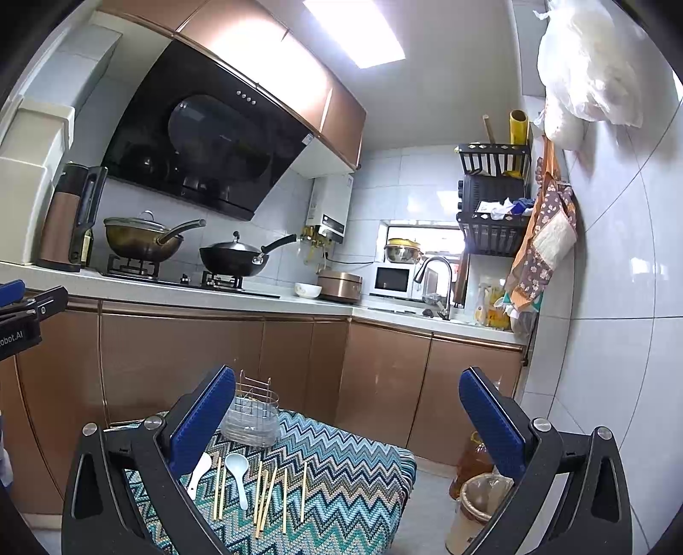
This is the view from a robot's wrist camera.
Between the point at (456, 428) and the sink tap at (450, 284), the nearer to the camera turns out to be the point at (456, 428).
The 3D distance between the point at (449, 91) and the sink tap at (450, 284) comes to 1.28 metres.
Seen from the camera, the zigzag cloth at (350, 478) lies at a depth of 0.47 metres.
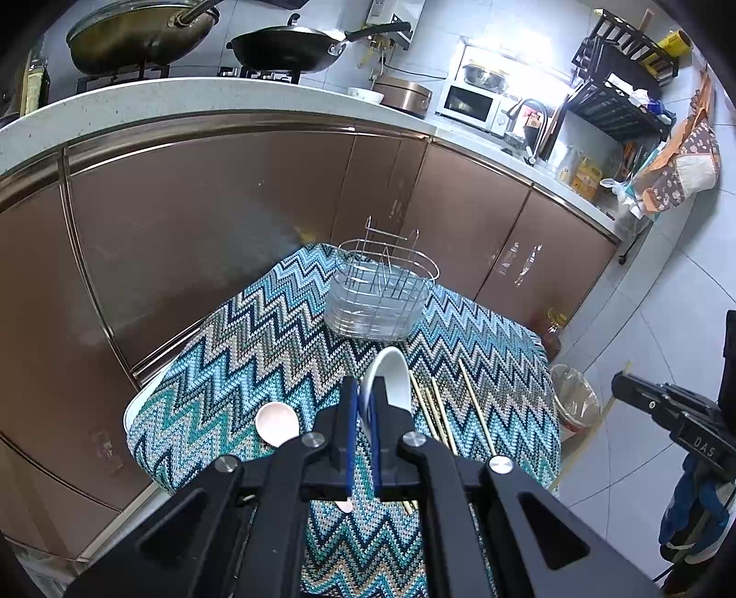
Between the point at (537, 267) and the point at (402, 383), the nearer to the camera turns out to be the point at (402, 383).
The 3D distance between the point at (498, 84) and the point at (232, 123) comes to 1.60 metres.
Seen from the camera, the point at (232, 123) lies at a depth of 0.28 metres.
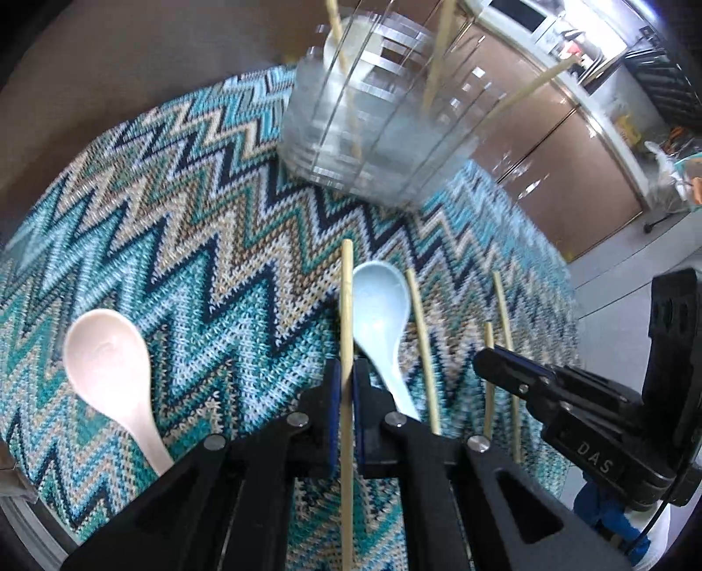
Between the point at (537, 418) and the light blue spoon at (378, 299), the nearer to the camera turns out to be the point at (537, 418).
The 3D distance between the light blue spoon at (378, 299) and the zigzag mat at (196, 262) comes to 0.11 metres.
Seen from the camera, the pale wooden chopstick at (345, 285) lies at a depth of 0.13 metres.
